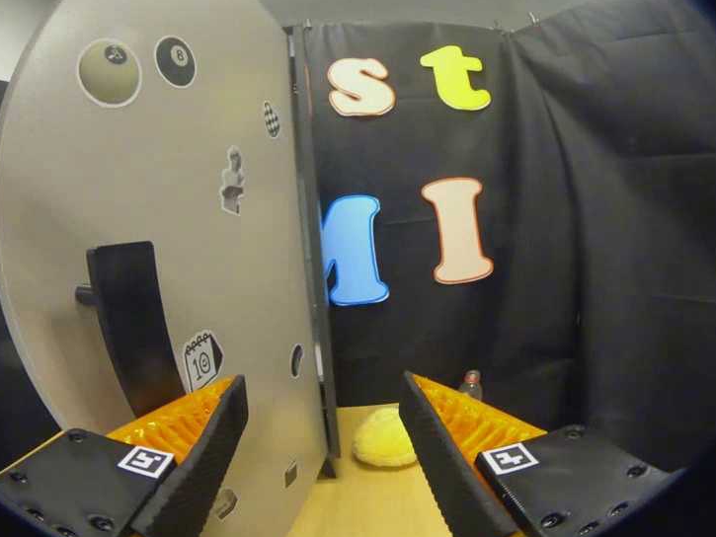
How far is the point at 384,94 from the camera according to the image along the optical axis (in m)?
0.767

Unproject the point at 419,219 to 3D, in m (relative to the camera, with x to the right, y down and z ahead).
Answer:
(0.156, -0.139, 0.798)

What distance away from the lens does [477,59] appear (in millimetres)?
745

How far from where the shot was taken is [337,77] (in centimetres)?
76.1

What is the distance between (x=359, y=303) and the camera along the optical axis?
0.820 metres

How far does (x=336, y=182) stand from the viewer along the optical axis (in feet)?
2.594

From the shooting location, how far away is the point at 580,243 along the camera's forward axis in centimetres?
68.4

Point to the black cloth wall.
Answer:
[626, 229]

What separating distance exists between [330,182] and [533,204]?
1.778ft

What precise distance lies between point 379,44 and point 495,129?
0.457 m

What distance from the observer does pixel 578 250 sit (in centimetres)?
69.7

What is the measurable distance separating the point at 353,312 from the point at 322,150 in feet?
1.598

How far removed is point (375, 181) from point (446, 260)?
0.292 metres

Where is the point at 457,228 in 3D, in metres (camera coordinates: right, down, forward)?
(0.257, -0.114, 0.796)

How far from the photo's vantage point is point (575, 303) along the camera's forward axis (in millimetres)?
719
